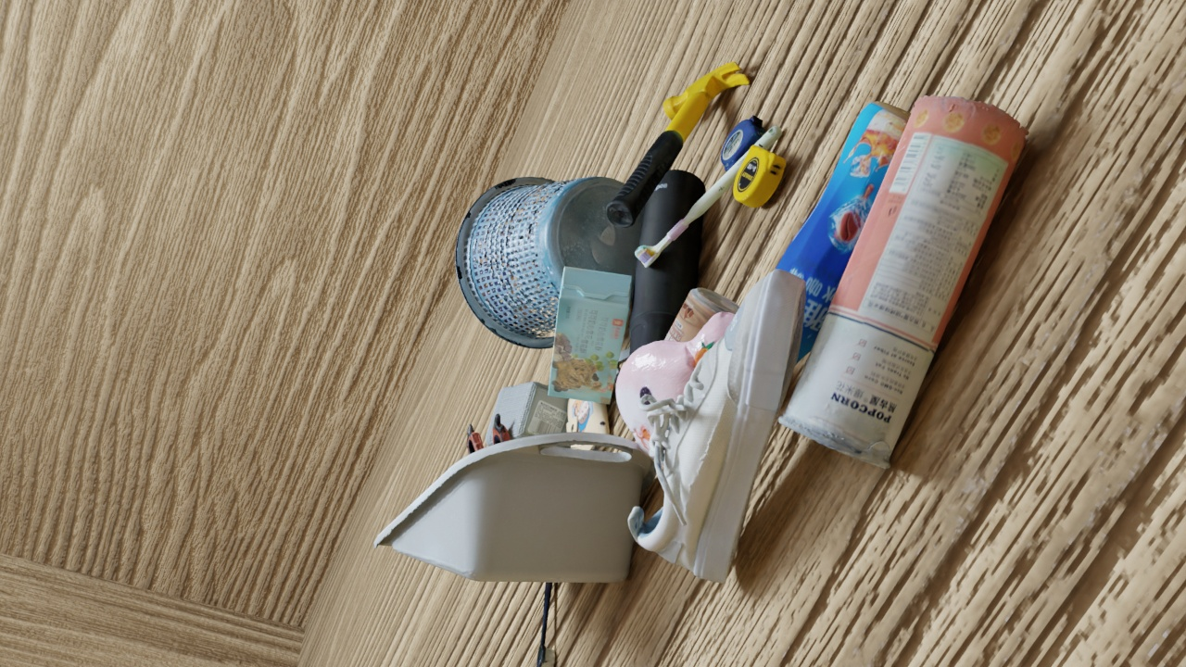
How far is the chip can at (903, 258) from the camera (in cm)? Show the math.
Edge pixels: (978, 103), (832, 449)
Physical span across the line of sight ≈ 22.8 cm
Span in the image = √((978 - 832)² + (449 - 103)²) = 376 px
Focal length ≈ 850 px
Depth = focal length · physical span / span in the image = 850 · 22.8 / 376 = 51.5 cm
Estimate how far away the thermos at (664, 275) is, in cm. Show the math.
Edge pixels: (678, 170), (658, 340)
Physical span across the line of sight ≈ 17.9 cm
Span in the image = √((678 - 658)² + (340 - 170)²) = 171 px
Depth = focal length · physical span / span in the image = 850 · 17.9 / 171 = 89.0 cm
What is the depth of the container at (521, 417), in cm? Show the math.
Edge pixels: (488, 420), (567, 406)
Physical span across the line of sight ≈ 10.6 cm
Span in the image = √((567 - 488)² + (420 - 406)²) = 80 px
Depth = focal length · physical span / span in the image = 850 · 10.6 / 80 = 112.6 cm
